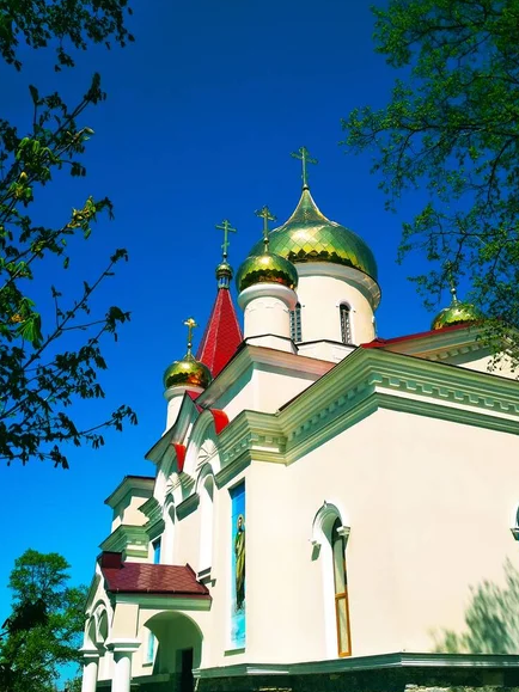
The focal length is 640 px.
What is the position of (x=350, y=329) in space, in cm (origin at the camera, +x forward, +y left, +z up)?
(1598, -229, 42)

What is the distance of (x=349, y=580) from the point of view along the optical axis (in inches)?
333

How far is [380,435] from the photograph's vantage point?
27.5 ft

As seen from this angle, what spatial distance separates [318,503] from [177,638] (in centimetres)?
498

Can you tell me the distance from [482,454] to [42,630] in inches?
1004

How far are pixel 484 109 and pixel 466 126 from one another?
0.28 meters

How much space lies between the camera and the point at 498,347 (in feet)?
25.7

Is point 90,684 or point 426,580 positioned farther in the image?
point 90,684

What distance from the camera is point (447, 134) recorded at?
7.89m

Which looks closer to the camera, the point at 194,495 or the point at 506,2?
the point at 506,2

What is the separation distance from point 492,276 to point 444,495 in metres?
2.96

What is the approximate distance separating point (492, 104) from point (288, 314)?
21.1 feet

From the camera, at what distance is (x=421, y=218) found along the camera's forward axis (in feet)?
26.2

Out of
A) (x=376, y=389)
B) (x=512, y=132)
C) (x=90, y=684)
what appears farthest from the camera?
(x=90, y=684)

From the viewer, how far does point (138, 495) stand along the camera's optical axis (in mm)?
18277

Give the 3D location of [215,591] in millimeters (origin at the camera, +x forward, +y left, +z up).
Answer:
(11004, 754, -4236)

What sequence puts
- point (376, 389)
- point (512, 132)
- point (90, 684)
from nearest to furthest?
1. point (512, 132)
2. point (376, 389)
3. point (90, 684)

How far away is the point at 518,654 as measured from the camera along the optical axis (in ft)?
26.0

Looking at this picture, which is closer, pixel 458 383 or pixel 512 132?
pixel 512 132

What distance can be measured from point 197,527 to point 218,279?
9291 mm

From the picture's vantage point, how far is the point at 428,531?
8045 millimetres

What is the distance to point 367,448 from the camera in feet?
28.2

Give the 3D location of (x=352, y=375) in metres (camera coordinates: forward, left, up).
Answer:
(9.12, -1.33, -0.43)
